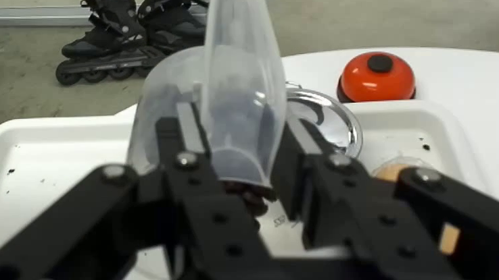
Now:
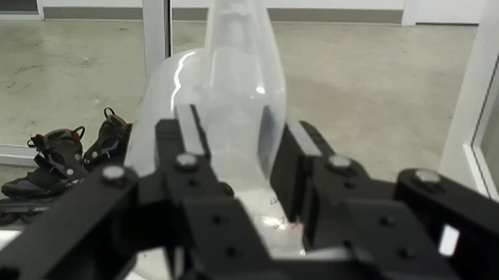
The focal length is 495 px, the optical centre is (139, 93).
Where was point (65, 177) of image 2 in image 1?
[121, 35]
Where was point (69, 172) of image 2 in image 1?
[124, 29]
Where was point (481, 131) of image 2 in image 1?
out of view
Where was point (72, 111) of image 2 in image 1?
out of view
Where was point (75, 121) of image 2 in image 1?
out of view
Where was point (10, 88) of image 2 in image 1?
out of view
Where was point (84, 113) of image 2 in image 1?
out of view
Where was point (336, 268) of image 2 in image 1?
on the gripper
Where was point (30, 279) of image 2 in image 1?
on the gripper
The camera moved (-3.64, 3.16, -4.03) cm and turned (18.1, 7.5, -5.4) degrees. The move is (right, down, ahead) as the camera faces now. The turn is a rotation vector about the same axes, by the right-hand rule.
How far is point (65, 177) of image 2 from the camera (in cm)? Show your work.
Match in image 1: (121, 35)
Lens distortion: small
With the camera's turn undone = (121, 35) rotated by (-18.1, -7.5, 5.4) degrees = (52, 189)
Disparity in x = 52 − 65 = -13 px
Pixels from centre = 52 − 139 = -87 px
Depth = (focal length × move right − pixels from centre × move ahead) ÷ disparity = (495 × (-3.64) − (-87) × (-4.03)) ÷ (-13) = (-1801.8 − 350.61) ÷ (-13) = -2152.41 ÷ (-13) = 165.6 cm
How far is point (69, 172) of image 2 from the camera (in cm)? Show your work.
Match in image 1: (124, 29)
Lens distortion: small
With the camera's turn undone = (124, 29) rotated by (-18.1, -7.5, 5.4) degrees = (56, 183)
Disparity in x = 56 − 69 = -13 px
Pixels from centre = 56 − 139 = -83 px
Depth = (focal length × move right − pixels from centre × move ahead) ÷ disparity = (495 × (-3.64) − (-83) × (-4.03)) ÷ (-13) = (-1801.8 − 334.49) ÷ (-13) = -2136.29 ÷ (-13) = 164.3 cm
